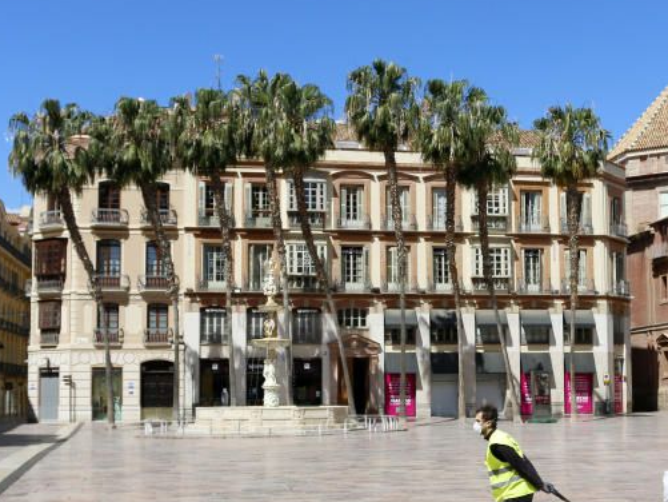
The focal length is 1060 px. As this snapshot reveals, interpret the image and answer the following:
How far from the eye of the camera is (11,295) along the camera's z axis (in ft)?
266

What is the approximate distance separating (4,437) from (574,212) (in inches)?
1172

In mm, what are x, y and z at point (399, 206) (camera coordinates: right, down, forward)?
(3201, -2165, 52019)

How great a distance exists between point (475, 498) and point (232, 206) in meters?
44.9

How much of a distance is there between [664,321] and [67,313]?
38.5m

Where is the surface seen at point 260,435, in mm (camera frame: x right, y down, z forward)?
(-2600, 6560, 37658)

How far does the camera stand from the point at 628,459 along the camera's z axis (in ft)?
76.0

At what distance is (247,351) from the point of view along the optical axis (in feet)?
186

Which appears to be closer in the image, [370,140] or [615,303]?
[370,140]

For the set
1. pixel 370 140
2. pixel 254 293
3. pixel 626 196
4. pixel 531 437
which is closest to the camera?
pixel 531 437

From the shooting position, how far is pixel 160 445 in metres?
32.0

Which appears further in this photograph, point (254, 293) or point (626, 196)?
point (626, 196)

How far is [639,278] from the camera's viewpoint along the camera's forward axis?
244 ft

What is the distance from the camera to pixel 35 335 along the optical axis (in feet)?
191

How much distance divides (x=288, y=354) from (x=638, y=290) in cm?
3278

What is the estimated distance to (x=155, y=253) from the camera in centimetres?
5808

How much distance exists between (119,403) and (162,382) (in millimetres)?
2468

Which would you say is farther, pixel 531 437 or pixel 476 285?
pixel 476 285

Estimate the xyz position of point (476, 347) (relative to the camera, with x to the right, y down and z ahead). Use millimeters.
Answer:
(7903, 5349, 58386)

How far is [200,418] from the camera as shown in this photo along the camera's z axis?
39291 millimetres

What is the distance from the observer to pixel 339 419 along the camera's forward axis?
4045 cm

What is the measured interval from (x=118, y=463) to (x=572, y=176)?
33333 millimetres

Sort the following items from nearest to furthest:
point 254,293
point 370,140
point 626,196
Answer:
point 370,140, point 254,293, point 626,196
